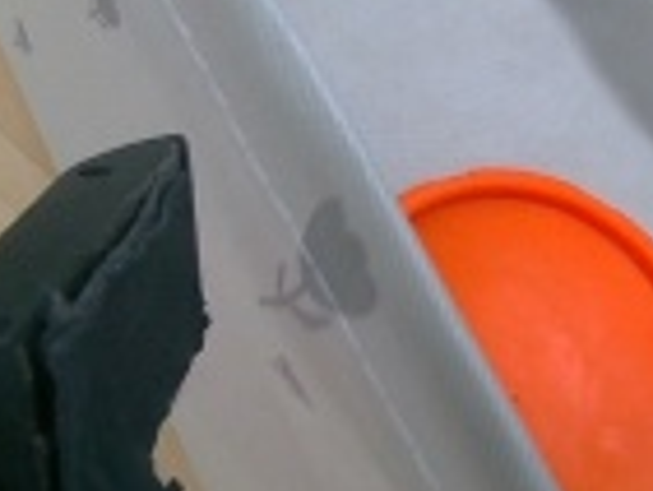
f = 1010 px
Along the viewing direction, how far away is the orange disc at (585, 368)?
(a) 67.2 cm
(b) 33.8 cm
(b)

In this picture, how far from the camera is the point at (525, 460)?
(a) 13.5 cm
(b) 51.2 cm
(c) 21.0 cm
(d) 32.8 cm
(a)

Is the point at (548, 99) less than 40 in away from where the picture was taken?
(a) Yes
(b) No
(a)

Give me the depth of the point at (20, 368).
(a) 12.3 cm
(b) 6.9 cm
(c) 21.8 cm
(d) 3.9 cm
(b)

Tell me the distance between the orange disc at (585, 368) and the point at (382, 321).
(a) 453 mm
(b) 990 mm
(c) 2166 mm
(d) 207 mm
(d)

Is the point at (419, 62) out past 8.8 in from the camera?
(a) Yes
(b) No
(a)

